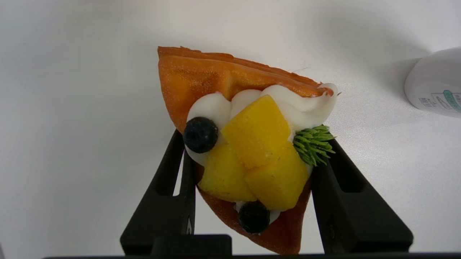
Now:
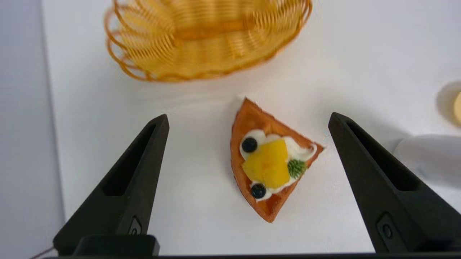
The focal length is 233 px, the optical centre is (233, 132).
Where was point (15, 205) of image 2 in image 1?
out of view
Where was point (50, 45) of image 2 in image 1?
out of view
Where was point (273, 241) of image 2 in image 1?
hidden
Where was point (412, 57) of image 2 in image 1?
out of view
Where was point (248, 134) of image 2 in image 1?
moved
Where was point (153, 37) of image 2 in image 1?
out of view
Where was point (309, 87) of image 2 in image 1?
out of view
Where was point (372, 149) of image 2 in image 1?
on the gripper
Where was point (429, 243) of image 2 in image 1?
on the gripper
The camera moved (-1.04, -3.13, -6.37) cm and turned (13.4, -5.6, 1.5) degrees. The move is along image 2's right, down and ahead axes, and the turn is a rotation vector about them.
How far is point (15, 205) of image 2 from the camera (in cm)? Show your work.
Match in image 1: out of view, so can't triangulate
Estimated depth ~ 21.8 cm
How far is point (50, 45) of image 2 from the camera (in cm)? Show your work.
Match in image 1: out of view, so can't triangulate
Estimated depth ~ 28.3 cm
